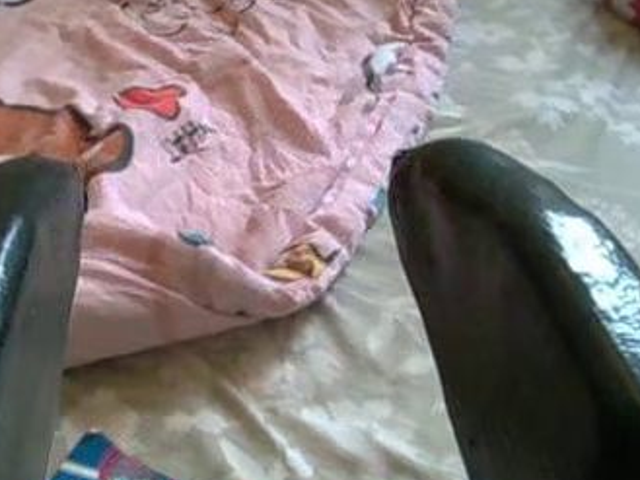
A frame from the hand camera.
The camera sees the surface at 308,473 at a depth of 48.6 centimetres.
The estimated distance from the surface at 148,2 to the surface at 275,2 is 15.2 centimetres.
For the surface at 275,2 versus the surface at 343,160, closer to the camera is the surface at 343,160.
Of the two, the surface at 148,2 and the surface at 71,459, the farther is the surface at 148,2.
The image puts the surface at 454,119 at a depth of 82.1 centimetres.
